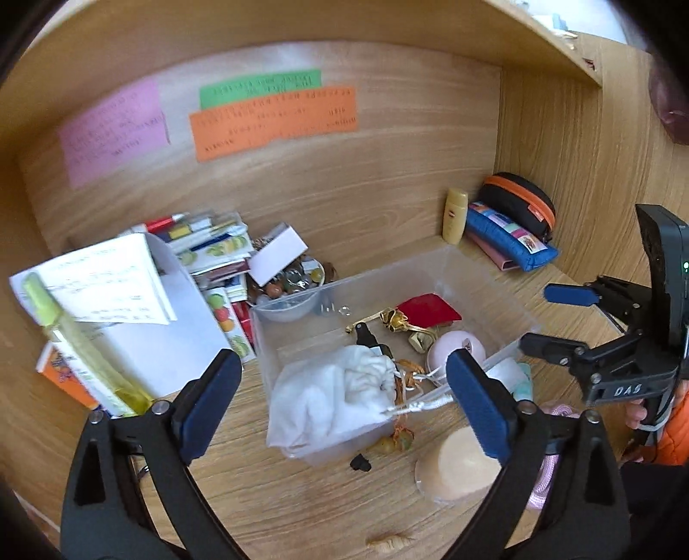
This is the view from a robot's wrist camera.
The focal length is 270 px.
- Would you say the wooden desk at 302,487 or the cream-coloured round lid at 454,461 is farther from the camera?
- The wooden desk is the farther one.
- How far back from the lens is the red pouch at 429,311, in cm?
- It's roughly 30.1 centimetres from the lens.
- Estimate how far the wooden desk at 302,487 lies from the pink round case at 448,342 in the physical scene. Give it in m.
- Straight line: 0.197 metres.
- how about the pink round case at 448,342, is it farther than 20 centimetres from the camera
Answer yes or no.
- yes
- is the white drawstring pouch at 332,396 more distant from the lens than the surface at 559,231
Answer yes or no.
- no
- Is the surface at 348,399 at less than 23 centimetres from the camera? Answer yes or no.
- yes
